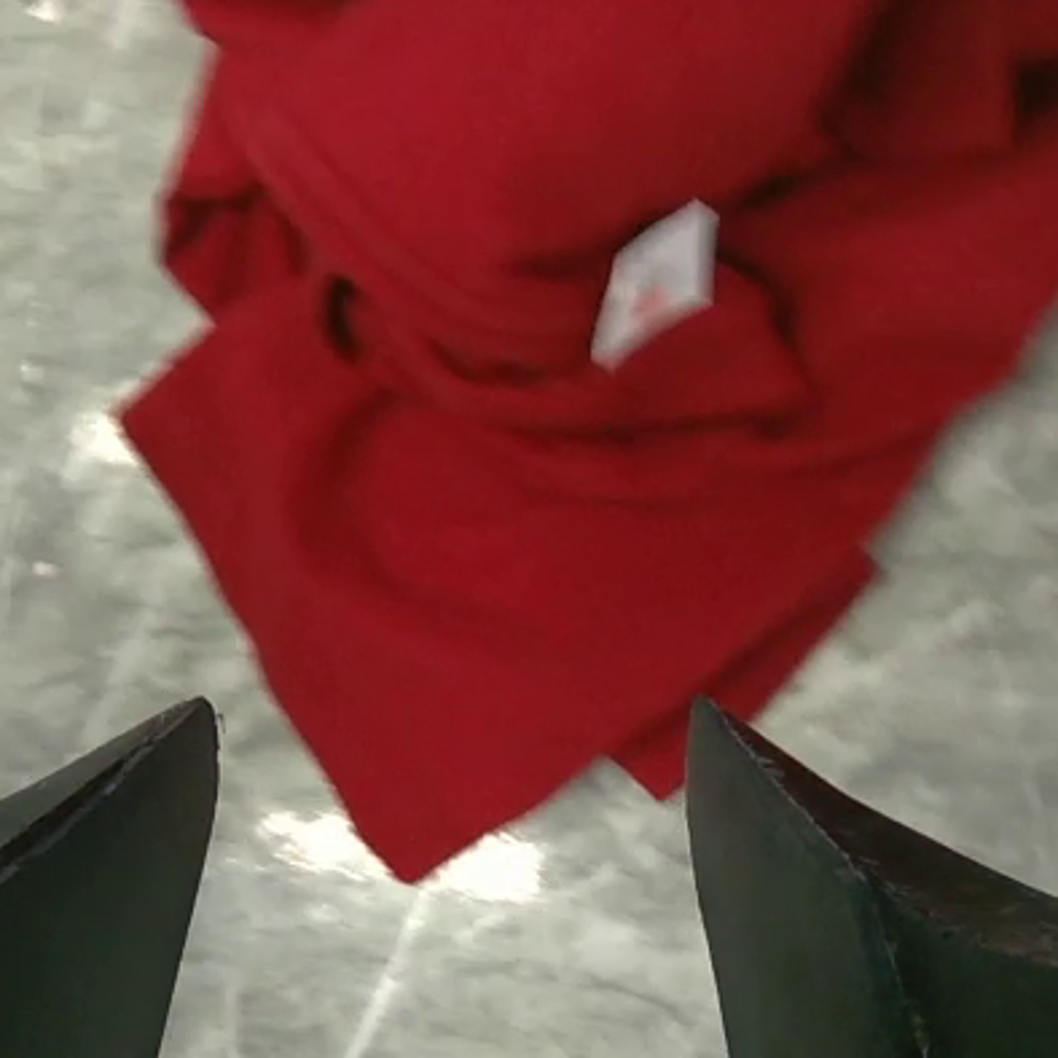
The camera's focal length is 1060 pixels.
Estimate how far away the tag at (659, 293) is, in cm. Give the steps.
Physical span ~ 1.8 cm
Opposite edges: (628, 244), (677, 321)
Span in pixels = sqrt((677 - 628)**2 + (321 - 244)**2) = 91 px
Depth = focal length * physical span / span in pixels = 1060 * 1.8 / 91 = 21.0 cm
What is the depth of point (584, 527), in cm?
23.7
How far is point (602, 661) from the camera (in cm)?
23.5
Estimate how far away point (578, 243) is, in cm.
18.5
